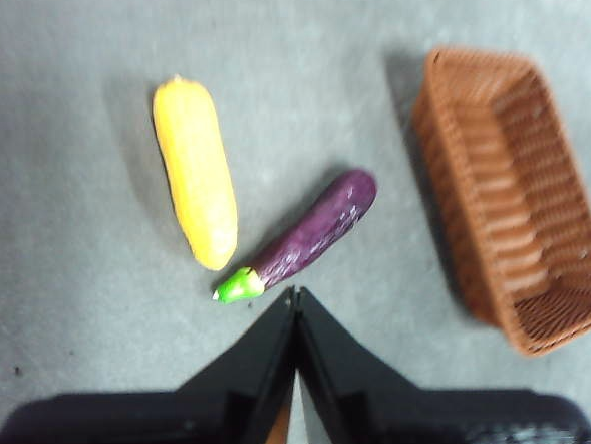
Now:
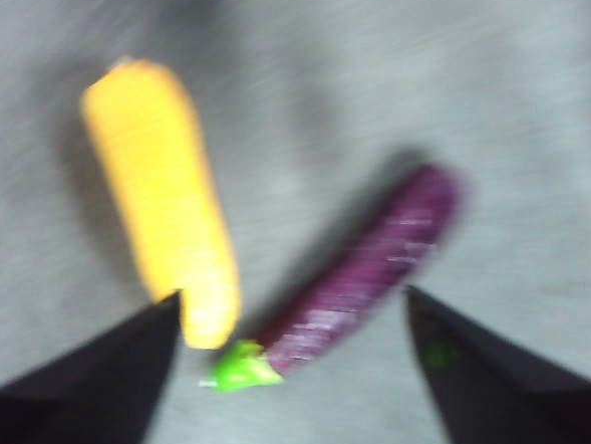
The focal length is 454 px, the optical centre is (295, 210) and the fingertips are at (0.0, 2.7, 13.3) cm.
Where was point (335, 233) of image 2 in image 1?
[294, 209]
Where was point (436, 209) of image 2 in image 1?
[363, 190]
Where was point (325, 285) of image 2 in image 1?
[296, 229]
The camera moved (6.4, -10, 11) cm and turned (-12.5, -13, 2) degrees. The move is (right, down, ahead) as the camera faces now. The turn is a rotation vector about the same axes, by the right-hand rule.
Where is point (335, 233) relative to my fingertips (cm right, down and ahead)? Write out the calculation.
Same point in image 1: (294, 209)
Lens distortion: small
Corrected for the turn = (294, 209) rotated by (12.5, 13, -2) degrees = (399, 105)
Shift in y = 105 - 233 = -128 px
Pixels from centre = 105 - 210 = -105 px
Depth = (focal length * move down - pixels from centre * move ahead) / shift = (454 * (-10) - (-105) * 11) / (-128) = (-4540 - (-1155)) / (-128) = -3385 / (-128) = 26.4 cm
Right of the camera = (x - centre x) * depth / focal length = (335 - 295) * 26.4 / 454 = 2.3 cm
Down from the camera = (y - centre y) * depth / focal length = (233 - 210) * 26.4 / 454 = 1.3 cm
Offset = (right, down, depth) - fingertips = (2.3, 1.3, 26.4) - (0.0, 2.7, 13.3) = (2.3, -1.4, 13.1) cm
If I closed now, would that point be between the fingertips? no
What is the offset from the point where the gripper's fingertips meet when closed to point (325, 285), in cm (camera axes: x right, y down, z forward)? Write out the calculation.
Same point in image 1: (296, 229)
Lens distortion: small
Corrected for the turn = (296, 229) rotated by (12.5, 13, -2) degrees = (401, 126)
Shift in y = 126 - 285 = -159 px
Pixels from centre = 126 - 210 = -84 px
Depth = (focal length * move down - pixels from centre * move ahead) / shift = (454 * (-10) - (-84) * 11) / (-159) = (-4540 - (-924)) / (-159) = -3616 / (-159) = 22.7 cm
Right of the camera = (x - centre x) * depth / focal length = (325 - 295) * 22.7 / 454 = 1.5 cm
Down from the camera = (y - centre y) * depth / focal length = (285 - 210) * 22.7 / 454 = 3.8 cm
Offset = (right, down, depth) - fingertips = (1.5, 3.8, 22.7) - (0.0, 2.7, 13.3) = (1.5, 1.1, 9.4) cm
If I closed now, would that point be between the fingertips? no
